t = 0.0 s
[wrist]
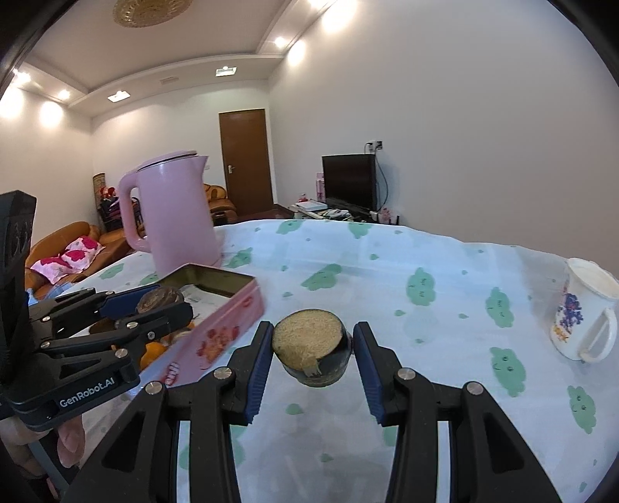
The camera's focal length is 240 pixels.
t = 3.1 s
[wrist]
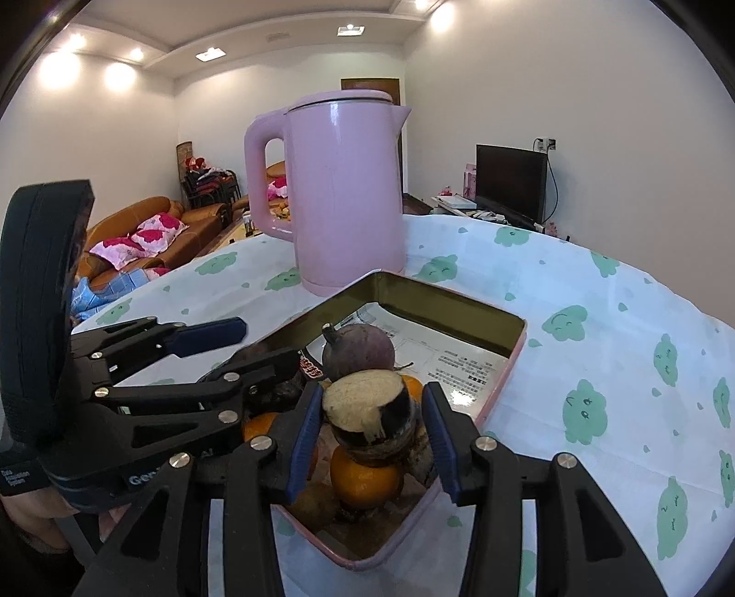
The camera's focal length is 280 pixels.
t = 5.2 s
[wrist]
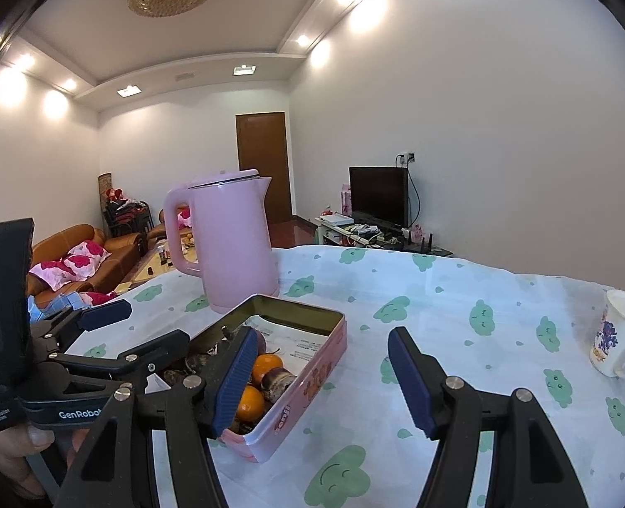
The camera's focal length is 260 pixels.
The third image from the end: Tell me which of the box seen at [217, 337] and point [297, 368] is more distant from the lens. The box seen at [217, 337].
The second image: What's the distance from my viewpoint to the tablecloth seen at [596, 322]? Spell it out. Twenty-four centimetres.
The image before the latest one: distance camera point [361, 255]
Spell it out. Thirty centimetres.
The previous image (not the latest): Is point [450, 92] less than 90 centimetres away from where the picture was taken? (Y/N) N.
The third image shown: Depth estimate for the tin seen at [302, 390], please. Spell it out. Twenty-two centimetres.
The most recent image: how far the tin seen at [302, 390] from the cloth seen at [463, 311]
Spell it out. Twenty-eight centimetres.
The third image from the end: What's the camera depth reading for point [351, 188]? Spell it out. One hundred ninety centimetres.
